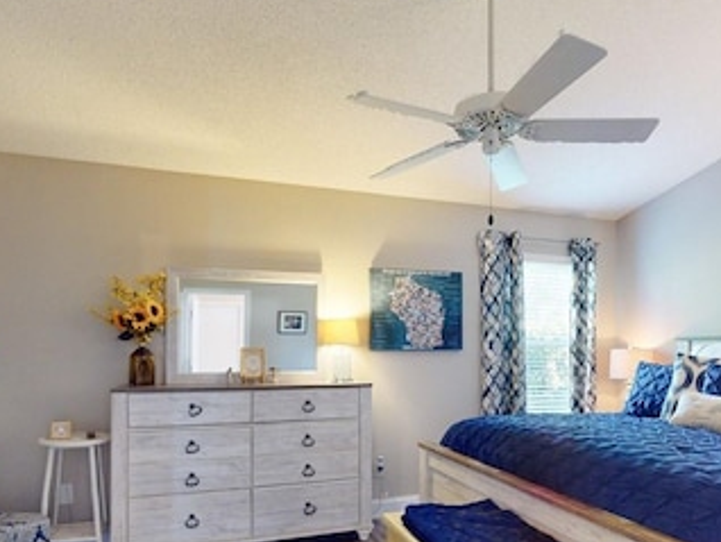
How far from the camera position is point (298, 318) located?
3513mm

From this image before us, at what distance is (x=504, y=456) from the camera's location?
243cm

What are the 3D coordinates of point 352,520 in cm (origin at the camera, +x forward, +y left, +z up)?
(296, 8, -169)

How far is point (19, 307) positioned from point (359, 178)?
2571mm

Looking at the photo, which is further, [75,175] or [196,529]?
[75,175]

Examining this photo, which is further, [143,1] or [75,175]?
[75,175]

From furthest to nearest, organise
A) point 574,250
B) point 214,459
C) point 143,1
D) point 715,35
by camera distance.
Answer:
point 574,250
point 715,35
point 214,459
point 143,1

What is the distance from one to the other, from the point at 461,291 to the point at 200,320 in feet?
7.27

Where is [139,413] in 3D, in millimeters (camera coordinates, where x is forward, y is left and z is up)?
(2455, 1319, -843)

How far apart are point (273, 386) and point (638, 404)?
2.45 meters

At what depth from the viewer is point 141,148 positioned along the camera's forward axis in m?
3.04

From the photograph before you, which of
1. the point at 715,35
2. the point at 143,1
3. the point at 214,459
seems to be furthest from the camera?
the point at 715,35

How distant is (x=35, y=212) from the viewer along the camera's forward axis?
113 inches

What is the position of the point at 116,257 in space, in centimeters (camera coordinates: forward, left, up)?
(304, 171, 8)

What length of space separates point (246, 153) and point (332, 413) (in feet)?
6.02

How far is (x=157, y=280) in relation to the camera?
3.05 meters

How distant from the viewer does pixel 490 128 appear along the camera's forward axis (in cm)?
216

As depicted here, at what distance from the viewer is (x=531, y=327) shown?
460 cm

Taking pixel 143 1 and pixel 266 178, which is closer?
pixel 143 1

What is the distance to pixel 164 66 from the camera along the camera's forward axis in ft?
8.06

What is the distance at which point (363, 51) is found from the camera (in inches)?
104

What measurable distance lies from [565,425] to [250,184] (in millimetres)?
2589

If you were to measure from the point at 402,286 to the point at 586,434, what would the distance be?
1856 millimetres
